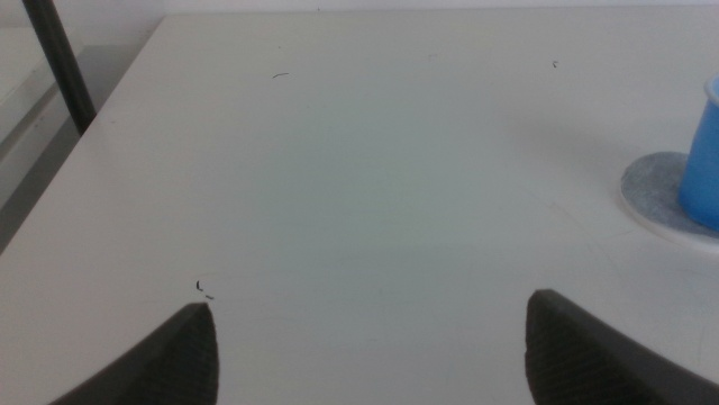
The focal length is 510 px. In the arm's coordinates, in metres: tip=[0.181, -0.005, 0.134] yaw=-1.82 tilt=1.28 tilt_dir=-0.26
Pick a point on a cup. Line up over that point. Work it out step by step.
Cup: at (701, 158)
Where the gripper would land: below the picture
Offset right in the picture: about 0.189 m
Offset up in the picture: about 0.158 m
Picture right, in the arm's axes = (cos(yaw), sin(yaw)) = (cos(-1.82), sin(-1.82)) = (-0.247, -0.969)
Picture up, in the arm's axes = (-sin(yaw), cos(yaw)) = (0.969, -0.247)
Move = offset right * picture right + offset up * picture up = 0.189 * (-0.247, -0.969) + 0.158 * (0.969, -0.247) = (0.106, -0.222) m
Goal = tip + move = (0.181, -0.005) + (0.106, -0.222) = (0.287, -0.227) m
Length of the move = sqrt(0.106^2 + (-0.222)^2) = 0.246 m
Lined up to begin with (within 0.02 m)? 0.246 >= 0.02, so no
